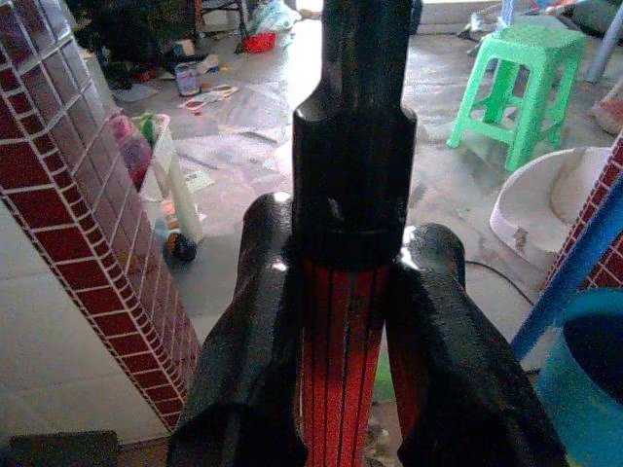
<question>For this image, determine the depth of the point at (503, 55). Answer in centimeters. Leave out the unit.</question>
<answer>129.7</answer>
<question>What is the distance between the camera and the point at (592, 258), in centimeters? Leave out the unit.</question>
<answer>18.0</answer>
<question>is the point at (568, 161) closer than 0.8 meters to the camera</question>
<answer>no</answer>
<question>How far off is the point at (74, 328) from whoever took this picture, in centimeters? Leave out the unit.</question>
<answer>53.8</answer>
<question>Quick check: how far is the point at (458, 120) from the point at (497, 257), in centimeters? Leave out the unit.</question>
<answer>62.1</answer>
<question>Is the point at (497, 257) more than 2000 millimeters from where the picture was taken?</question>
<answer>no</answer>
